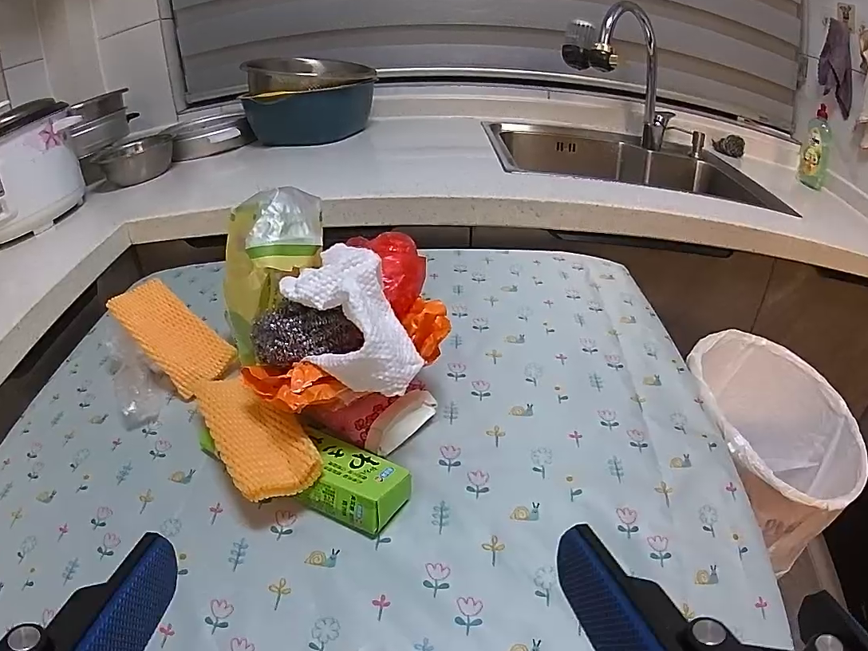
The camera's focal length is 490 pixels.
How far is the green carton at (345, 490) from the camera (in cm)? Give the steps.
Real size ≈ 5.1 cm
Opposite edges: (333, 518), (364, 450)
Size in pixels = sqrt((364 - 333)^2 + (518 - 450)^2) = 75 px
Distance = focal length * real size / size in pixels = 490 * 5.1 / 75 = 33.3 cm
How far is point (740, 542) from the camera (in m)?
0.255
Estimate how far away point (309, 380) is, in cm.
29.8
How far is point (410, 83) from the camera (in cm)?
99.2
